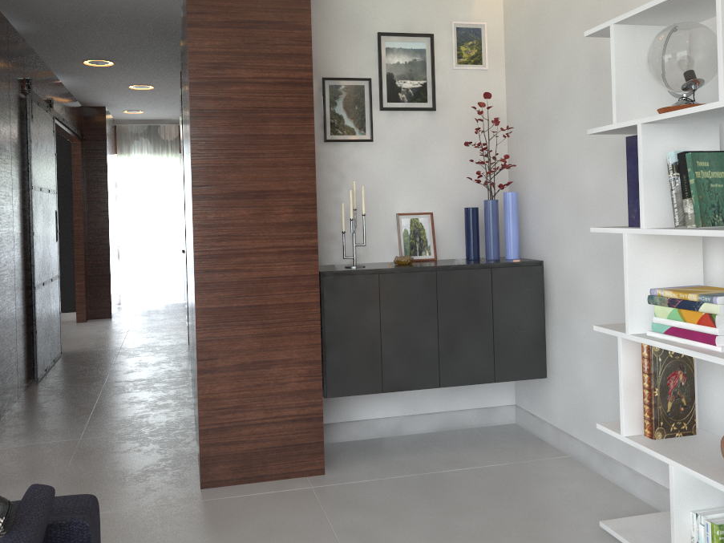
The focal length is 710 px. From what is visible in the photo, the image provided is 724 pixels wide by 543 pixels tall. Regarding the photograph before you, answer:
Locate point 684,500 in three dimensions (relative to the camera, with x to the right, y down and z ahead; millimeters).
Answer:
(1000, 708, 2291)

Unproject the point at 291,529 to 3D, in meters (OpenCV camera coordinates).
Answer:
(-0.27, 0.96, 2.75)

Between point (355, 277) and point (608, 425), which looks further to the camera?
point (355, 277)

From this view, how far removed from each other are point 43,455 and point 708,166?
3294 millimetres

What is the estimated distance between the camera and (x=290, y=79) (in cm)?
312

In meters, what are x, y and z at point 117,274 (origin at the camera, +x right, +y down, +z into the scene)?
(-3.26, 0.04, 9.41)

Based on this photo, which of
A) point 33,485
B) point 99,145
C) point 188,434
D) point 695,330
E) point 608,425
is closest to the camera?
point 33,485

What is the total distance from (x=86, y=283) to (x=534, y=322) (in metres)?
6.36

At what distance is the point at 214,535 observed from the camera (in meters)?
2.71

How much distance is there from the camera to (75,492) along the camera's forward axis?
3158 mm

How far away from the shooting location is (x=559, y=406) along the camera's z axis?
354cm

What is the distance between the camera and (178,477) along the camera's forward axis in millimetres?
3300

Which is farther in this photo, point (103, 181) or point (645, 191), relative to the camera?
point (103, 181)

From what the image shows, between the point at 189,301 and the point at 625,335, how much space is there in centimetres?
317

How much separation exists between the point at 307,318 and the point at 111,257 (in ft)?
19.9

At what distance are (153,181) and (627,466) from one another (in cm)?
807

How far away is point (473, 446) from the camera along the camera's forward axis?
143 inches

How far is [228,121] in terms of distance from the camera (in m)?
3.06

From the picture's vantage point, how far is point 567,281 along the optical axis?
3382 mm

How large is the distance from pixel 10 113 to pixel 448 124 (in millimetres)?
2969

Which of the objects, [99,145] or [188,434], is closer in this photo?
[188,434]

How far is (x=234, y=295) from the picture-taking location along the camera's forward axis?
10.3 feet

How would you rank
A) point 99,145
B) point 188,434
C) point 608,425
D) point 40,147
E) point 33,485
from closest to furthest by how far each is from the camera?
point 33,485, point 608,425, point 188,434, point 40,147, point 99,145
